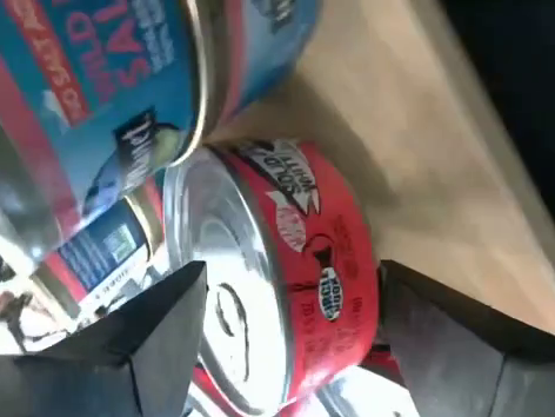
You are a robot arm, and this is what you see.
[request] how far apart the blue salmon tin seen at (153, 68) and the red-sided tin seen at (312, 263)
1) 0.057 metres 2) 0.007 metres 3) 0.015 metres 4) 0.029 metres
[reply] 1)
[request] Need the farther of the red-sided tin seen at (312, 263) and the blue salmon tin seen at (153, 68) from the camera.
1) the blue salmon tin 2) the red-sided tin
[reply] 2)
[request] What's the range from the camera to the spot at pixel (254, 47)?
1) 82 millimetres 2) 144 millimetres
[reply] 1)
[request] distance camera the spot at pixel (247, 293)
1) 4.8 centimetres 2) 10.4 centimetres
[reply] 2)
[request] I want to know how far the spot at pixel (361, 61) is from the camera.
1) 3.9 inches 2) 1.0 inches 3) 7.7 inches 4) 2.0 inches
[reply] 1)
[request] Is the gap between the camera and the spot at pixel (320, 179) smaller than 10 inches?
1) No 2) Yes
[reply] 2)
